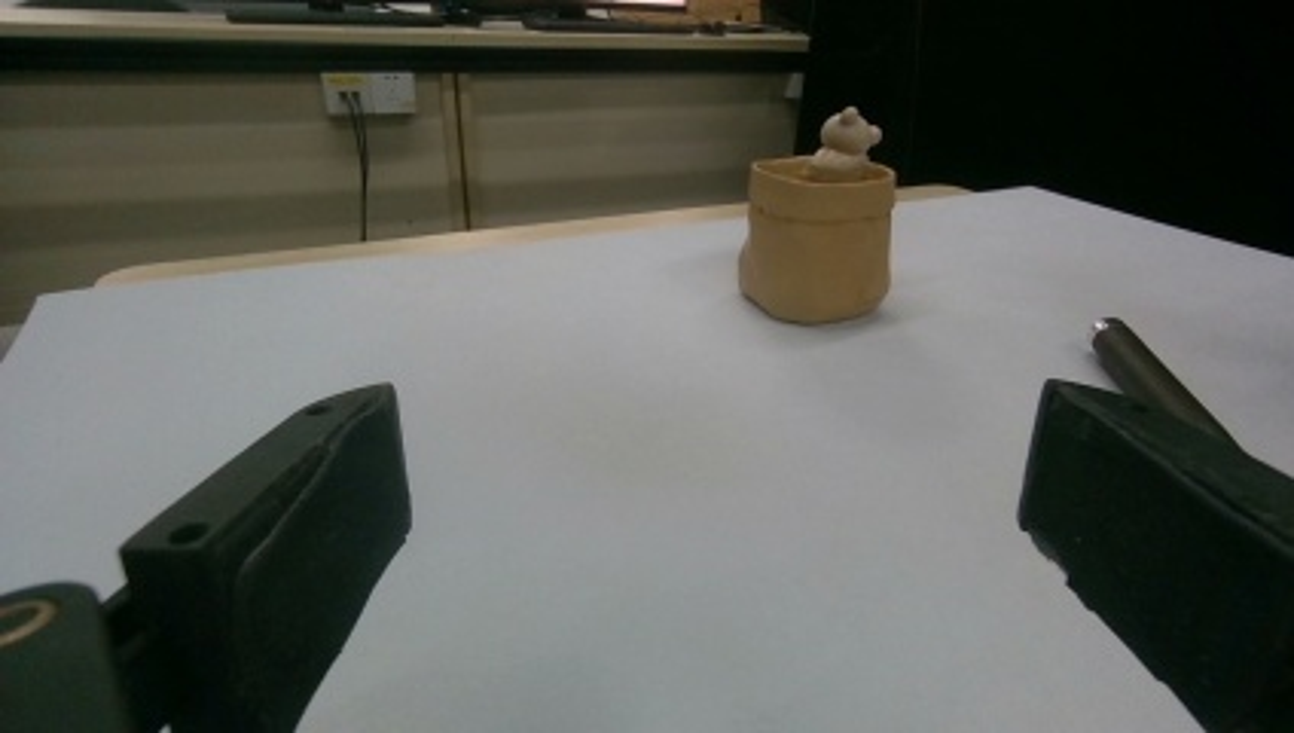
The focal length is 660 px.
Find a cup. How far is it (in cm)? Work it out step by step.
Pixel: (819, 236)
Endpoints: (749, 237), (890, 243)
Size in pixels = sqrt((890 - 749)^2 + (243 - 237)^2) = 141 px
Actual size ≈ 7.5 cm
Depth = focal length * actual size / size in pixels = 660 * 7.5 / 141 = 35.1 cm
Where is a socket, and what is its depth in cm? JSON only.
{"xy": [367, 93], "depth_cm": 131.4}
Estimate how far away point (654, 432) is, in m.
0.265
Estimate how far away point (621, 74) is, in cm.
154.9
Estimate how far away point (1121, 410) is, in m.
0.077
